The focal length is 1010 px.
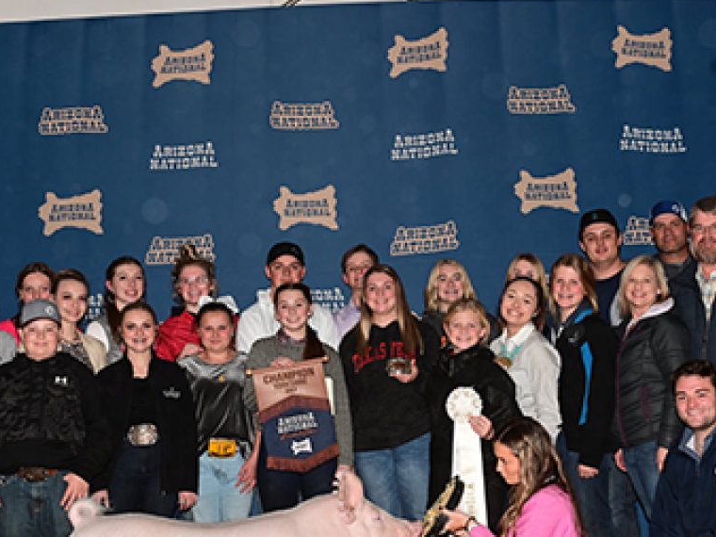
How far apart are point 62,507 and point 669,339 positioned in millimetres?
2793

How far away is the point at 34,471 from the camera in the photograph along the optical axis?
4.26m

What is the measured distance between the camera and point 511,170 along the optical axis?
270 inches

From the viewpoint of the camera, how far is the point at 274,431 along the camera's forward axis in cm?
471

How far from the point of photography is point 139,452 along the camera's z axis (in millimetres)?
4553

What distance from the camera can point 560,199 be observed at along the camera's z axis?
6.80m

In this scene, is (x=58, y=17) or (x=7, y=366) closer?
(x=7, y=366)

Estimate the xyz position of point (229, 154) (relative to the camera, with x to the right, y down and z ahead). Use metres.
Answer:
(-0.88, -0.78, 6.91)

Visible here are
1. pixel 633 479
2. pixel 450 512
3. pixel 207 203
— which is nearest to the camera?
pixel 450 512

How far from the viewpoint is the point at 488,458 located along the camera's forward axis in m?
4.44

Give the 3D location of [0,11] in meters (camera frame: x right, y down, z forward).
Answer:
(-2.69, -1.93, 7.63)

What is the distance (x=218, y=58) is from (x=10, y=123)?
1.48 meters

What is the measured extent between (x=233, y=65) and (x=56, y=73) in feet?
3.99

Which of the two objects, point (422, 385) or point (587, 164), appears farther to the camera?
point (587, 164)

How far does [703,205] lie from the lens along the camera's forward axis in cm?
491

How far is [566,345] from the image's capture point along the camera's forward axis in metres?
4.80

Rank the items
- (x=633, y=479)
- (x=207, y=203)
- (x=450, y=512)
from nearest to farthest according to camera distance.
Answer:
(x=450, y=512), (x=633, y=479), (x=207, y=203)

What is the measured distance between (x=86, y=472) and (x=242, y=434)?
804 mm

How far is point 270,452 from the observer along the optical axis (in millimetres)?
4712

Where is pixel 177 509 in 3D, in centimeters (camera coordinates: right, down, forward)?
(-83, 111, 462)

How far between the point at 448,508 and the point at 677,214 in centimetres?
244

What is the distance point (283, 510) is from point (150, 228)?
9.89ft

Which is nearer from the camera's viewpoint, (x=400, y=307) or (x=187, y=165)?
(x=400, y=307)
